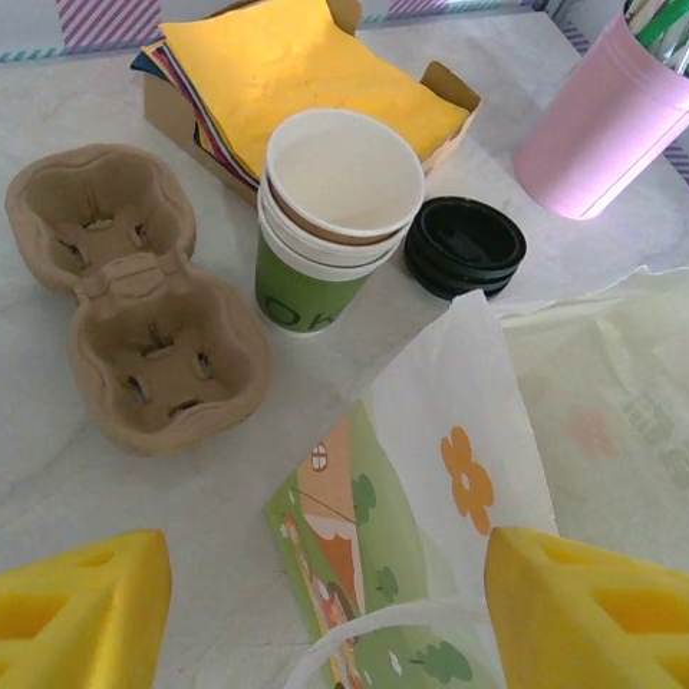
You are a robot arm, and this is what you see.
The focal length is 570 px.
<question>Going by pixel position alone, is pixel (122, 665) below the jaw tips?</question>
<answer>yes</answer>
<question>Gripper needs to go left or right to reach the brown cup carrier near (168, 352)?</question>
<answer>left</answer>
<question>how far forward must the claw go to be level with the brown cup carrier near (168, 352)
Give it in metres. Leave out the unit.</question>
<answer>0.26</answer>
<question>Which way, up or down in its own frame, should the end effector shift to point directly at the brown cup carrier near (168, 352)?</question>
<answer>down</answer>
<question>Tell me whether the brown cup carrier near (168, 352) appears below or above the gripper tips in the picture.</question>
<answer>above</answer>
